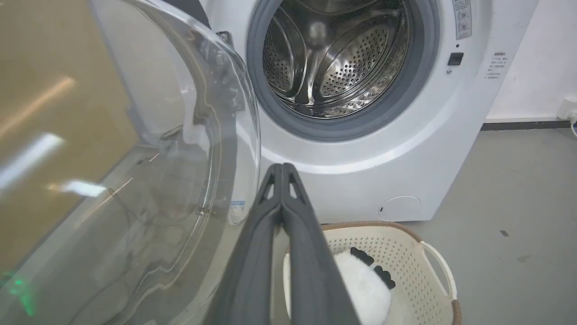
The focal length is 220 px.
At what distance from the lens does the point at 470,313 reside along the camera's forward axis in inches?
18.65

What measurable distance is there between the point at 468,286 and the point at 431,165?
1.045 ft

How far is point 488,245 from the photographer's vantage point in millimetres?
595

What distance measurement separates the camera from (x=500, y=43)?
348 millimetres

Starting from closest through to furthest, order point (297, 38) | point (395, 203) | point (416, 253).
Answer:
point (416, 253) < point (395, 203) < point (297, 38)

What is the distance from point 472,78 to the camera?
0.391 m

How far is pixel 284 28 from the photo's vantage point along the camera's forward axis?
2.288 feet

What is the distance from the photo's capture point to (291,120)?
47.3 cm

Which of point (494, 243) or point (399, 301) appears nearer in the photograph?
point (399, 301)

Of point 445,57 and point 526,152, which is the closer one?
point 445,57

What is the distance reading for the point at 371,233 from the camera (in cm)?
52.4

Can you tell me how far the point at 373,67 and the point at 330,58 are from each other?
0.143 meters

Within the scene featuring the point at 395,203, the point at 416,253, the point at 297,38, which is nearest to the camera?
the point at 416,253

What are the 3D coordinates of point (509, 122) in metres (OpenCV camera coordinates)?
(1.067, -0.167, 0.998)

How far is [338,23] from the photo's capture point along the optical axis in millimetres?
681

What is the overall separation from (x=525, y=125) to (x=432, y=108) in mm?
1033

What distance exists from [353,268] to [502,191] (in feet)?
2.285

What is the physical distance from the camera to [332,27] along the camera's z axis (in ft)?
2.264

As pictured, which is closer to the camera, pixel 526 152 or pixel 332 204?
pixel 332 204

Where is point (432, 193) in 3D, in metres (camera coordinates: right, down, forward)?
(0.388, 0.095, 0.574)

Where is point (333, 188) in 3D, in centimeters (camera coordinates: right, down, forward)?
(12.2, 8.1, 56.6)

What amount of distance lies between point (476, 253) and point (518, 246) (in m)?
0.133

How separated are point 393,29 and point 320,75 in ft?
0.852
